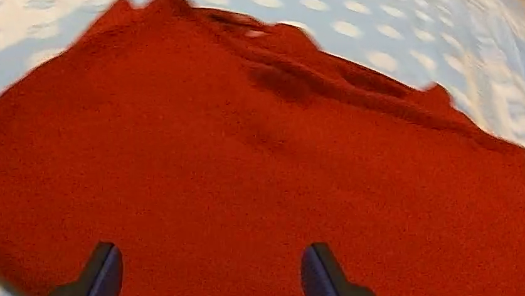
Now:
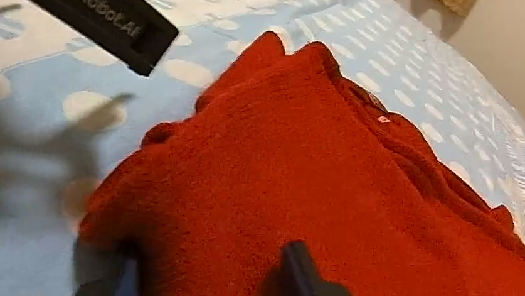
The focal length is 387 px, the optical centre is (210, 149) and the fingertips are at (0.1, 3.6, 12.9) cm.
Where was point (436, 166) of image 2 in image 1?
[325, 63]
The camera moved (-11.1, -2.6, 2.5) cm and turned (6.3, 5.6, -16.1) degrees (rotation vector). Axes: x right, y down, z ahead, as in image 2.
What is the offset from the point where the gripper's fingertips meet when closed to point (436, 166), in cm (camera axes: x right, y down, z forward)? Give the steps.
In image 1: (325, 63)
Lens distortion: too large to triangulate
Estimated depth ≈ 27.5 cm
Right of the camera ≈ 18.3 cm
Down from the camera ≈ 1.3 cm
From the fingertips = (right, down, depth) − fingertips = (18.3, 1.3, 27.5) − (0.1, 3.6, 12.9) = (18.2, -2.3, 14.6) cm
If I closed now, would that point be between the fingertips? no
